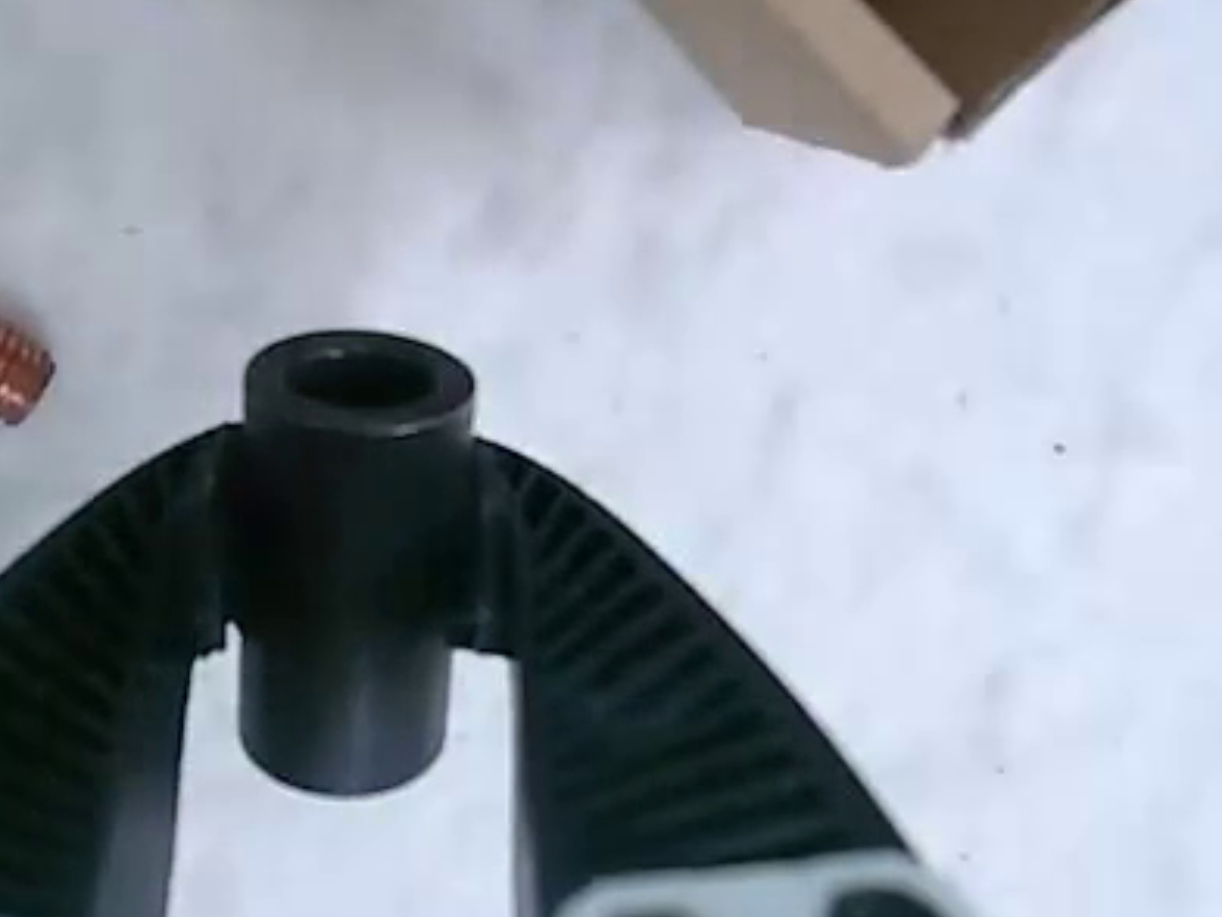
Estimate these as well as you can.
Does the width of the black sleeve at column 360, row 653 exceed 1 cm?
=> Yes.
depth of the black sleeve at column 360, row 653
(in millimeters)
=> 115 mm.
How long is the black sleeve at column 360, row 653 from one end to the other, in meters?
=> 0.04 m.
